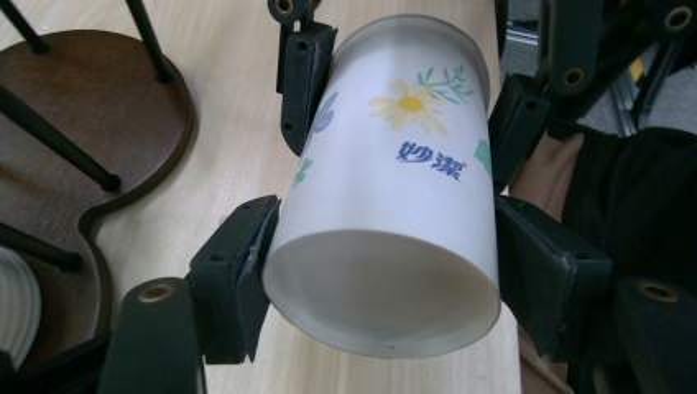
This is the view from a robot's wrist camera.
Is the spot at pixel (267, 353) nearer the camera than the spot at pixel (196, 22), or is it the reverse? Reply in plain English. -> When the spot at pixel (267, 353) and the spot at pixel (196, 22) are compared by distance to the camera, the closer is the spot at pixel (267, 353).
depth of the spot at pixel (354, 235)
Report lengths in mm. Reply in plain English. -> Along the camera's viewing axis, the spot at pixel (354, 235) is 63 mm out.
From where this photo was taken, how far away is the spot at pixel (309, 181) in mm? Reply in plain English. -> In camera coordinates, the spot at pixel (309, 181) has a depth of 76 mm.
Compute the depth of the spot at pixel (32, 79) in camera coordinates. Report lengths in mm. Reply in plain English. -> The spot at pixel (32, 79) is at a depth of 178 mm.
How far is the spot at pixel (469, 120) from the spot at pixel (354, 235) in mm? Reply in plain English. -> Straight-line distance, the spot at pixel (469, 120) to the spot at pixel (354, 235): 41 mm.
i need the depth for the spot at pixel (375, 69)
Report lengths in mm. Reply in plain English. -> The camera is separated from the spot at pixel (375, 69) by 87 mm.
What's the depth of the spot at pixel (469, 120) in this frame in mm? Reply in plain English. -> From the lens, the spot at pixel (469, 120) is about 82 mm away.
